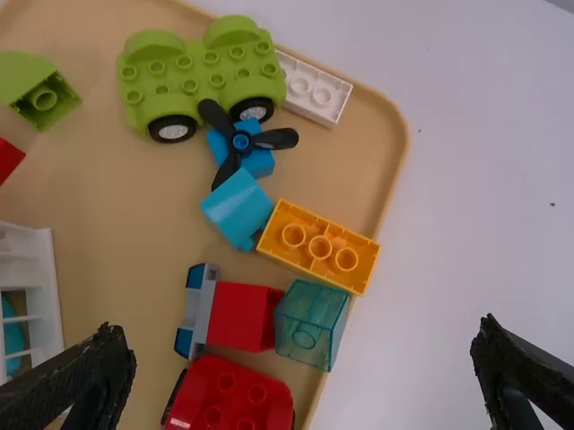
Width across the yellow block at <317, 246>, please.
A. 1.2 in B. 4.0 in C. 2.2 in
A.

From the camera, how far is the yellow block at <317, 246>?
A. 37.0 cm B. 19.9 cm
B.

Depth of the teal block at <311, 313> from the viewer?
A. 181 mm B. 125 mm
A.

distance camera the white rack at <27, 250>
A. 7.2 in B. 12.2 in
A.

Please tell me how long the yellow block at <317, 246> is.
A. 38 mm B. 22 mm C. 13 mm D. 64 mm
D.

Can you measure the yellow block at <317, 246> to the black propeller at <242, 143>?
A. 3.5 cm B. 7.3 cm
B.

